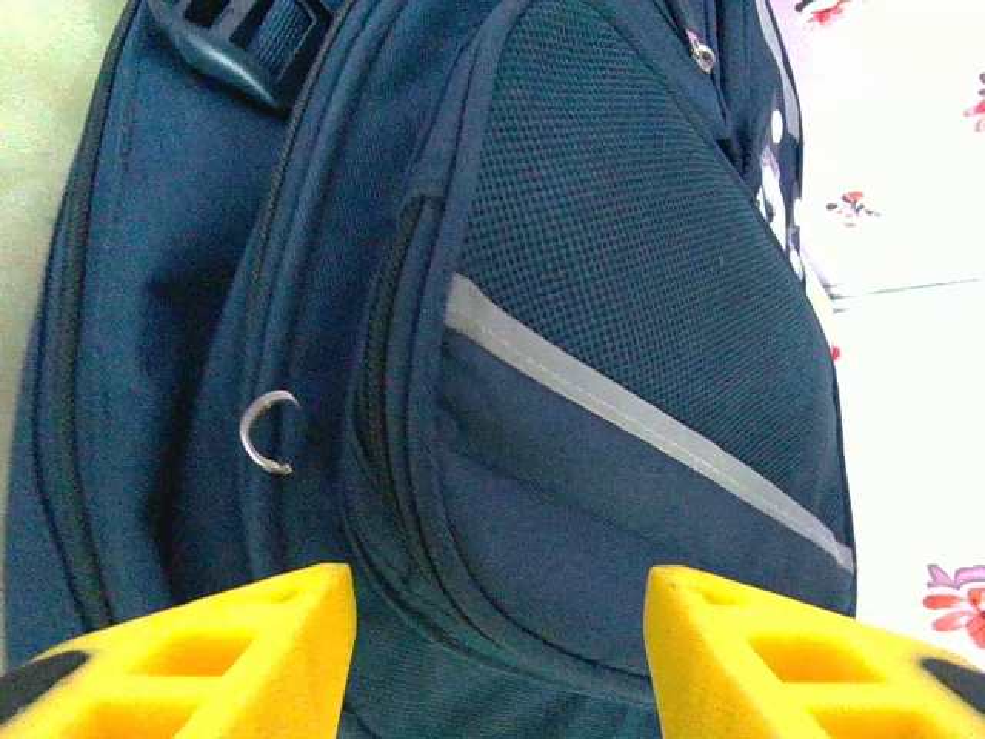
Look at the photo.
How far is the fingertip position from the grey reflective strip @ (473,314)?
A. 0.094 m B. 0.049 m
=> B
